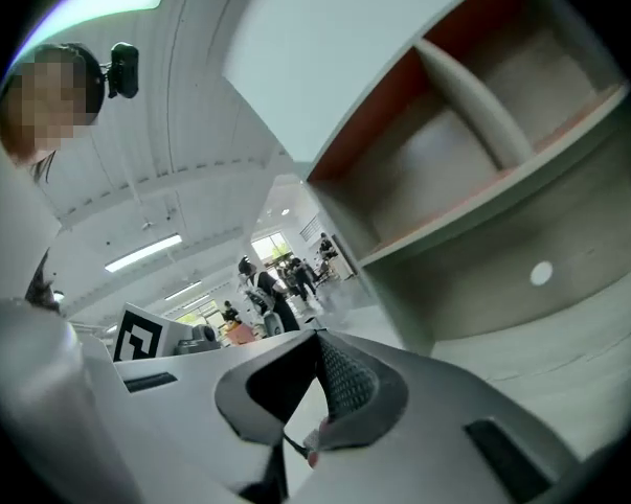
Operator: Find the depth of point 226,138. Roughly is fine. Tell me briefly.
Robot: Estimated at 1.5 m.
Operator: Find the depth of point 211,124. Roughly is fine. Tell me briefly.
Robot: Estimated at 1.3 m.
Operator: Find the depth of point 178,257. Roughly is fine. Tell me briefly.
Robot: Estimated at 2.5 m.
